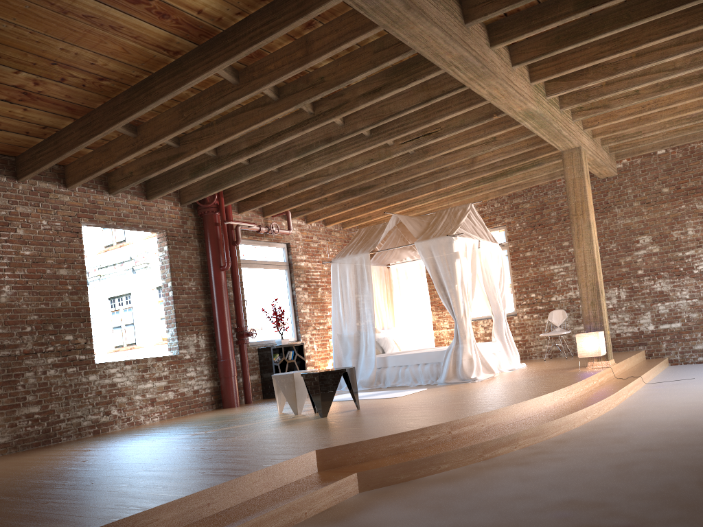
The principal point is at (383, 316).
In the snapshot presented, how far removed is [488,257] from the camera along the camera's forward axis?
377 inches

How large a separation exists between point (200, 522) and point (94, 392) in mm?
4777

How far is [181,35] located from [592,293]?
6124 mm

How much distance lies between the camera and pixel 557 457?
4.66 m

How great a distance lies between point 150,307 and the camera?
1001 inches

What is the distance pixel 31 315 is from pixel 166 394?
209 cm

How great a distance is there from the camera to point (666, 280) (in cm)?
1040

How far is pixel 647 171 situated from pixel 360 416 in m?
7.40

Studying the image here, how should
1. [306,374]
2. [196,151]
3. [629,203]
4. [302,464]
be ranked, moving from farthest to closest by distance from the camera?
[629,203] → [196,151] → [306,374] → [302,464]

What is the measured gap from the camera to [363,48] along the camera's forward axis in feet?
19.1

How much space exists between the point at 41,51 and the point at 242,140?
106 inches

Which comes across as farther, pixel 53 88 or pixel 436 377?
pixel 436 377

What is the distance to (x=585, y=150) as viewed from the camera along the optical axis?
28.6 feet

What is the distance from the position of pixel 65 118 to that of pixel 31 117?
12.3 inches

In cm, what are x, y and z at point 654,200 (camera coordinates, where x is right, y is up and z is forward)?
(471, 200, 1046)

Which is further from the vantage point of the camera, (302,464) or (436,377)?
(436,377)

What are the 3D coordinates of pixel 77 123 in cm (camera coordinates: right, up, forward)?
(-321, 202, 637)

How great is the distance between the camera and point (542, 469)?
436 centimetres

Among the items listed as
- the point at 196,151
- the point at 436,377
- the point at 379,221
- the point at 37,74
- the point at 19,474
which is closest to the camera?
the point at 19,474

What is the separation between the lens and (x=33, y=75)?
17.7 feet

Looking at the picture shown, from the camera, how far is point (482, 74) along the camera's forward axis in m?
5.70

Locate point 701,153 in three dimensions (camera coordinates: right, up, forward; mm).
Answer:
(5311, 2702, 10063)

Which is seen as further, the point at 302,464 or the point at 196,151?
the point at 196,151
